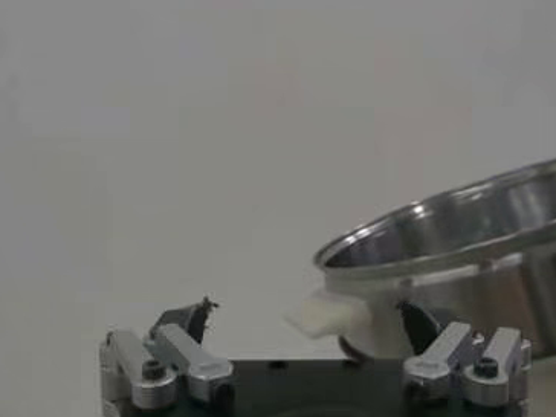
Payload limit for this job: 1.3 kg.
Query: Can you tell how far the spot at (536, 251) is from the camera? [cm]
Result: That's 27.5 centimeters.
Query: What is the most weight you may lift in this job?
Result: 1.3 kg
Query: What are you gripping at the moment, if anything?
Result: Nothing, the jaws are open
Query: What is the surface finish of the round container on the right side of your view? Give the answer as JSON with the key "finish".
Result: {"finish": "smooth, shiny metal with reflections"}
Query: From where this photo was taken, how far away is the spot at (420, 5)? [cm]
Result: 77.6 centimeters from the camera.
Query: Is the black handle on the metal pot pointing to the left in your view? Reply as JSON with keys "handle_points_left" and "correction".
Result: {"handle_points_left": true, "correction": "The handle is white or cream, not black."}
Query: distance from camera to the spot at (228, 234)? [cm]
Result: I'd say 71.8 centimeters.
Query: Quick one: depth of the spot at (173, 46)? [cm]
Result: The spot at (173, 46) sits about 69.1 centimeters away.
